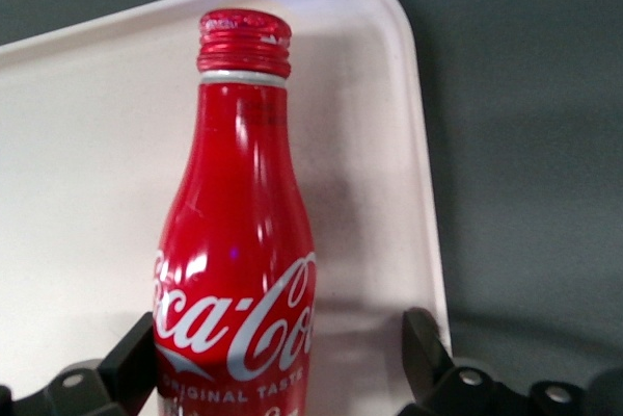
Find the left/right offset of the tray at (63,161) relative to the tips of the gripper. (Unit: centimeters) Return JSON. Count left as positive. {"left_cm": 10.7}
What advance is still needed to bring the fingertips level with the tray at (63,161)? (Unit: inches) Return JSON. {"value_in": 1.7}
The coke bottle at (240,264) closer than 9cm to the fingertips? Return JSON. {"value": true}
